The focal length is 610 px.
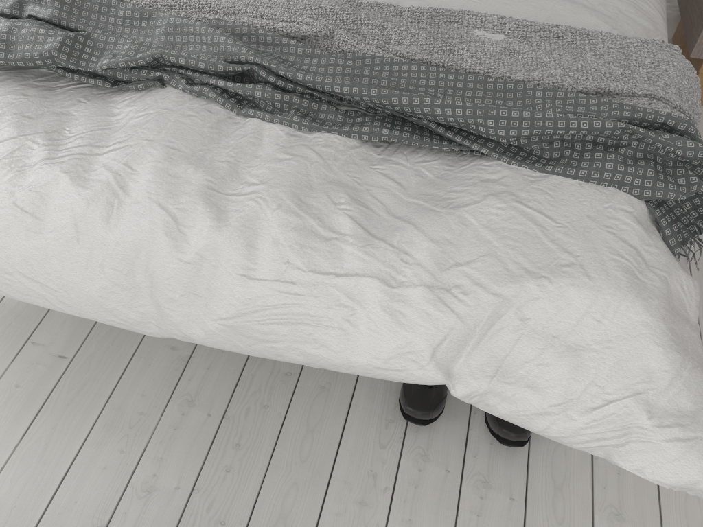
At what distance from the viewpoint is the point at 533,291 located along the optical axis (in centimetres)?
109

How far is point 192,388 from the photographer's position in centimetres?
151

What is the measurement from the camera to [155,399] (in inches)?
58.6

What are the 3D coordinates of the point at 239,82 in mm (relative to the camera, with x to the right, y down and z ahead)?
(-269, -439, 1471)

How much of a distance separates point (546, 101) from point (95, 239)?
0.99 m

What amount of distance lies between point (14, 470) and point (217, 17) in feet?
3.87

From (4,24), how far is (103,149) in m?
0.46

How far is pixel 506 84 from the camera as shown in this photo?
1375mm

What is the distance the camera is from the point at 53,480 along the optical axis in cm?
135

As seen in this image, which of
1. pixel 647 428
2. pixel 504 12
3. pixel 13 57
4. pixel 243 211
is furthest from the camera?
pixel 504 12

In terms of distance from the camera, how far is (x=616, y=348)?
41.9 inches

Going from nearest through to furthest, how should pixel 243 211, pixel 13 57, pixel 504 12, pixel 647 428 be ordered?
1. pixel 647 428
2. pixel 243 211
3. pixel 13 57
4. pixel 504 12

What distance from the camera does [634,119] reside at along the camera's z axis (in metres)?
1.24

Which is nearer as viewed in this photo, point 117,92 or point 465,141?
point 465,141

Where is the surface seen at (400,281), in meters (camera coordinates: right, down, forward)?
(0.09, 0.03, 1.12)

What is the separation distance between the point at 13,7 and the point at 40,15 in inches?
3.4

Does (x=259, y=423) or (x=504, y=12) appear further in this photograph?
(x=504, y=12)

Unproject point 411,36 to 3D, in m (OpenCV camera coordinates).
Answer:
(0.15, -0.57, 1.52)

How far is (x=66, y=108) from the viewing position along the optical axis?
1422 mm

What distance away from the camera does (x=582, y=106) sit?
4.25ft

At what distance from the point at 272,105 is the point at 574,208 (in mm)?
683

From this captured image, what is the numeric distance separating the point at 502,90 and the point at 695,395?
74 centimetres

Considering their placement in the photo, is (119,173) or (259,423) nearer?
(119,173)
